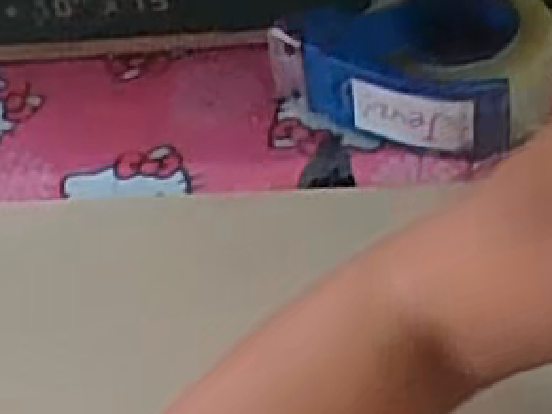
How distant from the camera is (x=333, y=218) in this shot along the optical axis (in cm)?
66.9

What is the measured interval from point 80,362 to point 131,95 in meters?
0.26

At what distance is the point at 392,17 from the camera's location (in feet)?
2.42

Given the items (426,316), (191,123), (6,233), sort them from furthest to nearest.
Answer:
(191,123), (6,233), (426,316)

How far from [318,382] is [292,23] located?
392mm

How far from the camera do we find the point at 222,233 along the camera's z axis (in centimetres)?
67.3

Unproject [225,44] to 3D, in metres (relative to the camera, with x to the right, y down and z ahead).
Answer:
(-0.035, -0.114, 0.830)

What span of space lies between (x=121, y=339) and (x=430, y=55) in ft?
0.83

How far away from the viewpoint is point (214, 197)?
27.78 inches

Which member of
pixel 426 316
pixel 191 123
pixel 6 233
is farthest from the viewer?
pixel 191 123

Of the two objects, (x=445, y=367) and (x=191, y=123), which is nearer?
(x=445, y=367)

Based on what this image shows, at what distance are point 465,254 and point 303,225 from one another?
24.8cm

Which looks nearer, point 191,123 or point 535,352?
point 535,352

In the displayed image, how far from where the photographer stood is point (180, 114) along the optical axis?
0.79m

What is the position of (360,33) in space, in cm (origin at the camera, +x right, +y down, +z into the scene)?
(5.2, -10.8, 72.9)

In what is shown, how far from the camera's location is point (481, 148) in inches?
27.82

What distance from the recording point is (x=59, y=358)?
62.9cm

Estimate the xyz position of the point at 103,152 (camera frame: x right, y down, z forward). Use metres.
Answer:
(-0.111, -0.035, 0.769)

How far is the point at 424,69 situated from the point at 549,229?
30.0 cm

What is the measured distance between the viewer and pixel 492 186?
0.43 meters

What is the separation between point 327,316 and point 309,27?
1.097ft

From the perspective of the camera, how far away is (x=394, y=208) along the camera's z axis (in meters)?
0.66

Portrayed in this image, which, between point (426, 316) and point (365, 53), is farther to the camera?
point (365, 53)
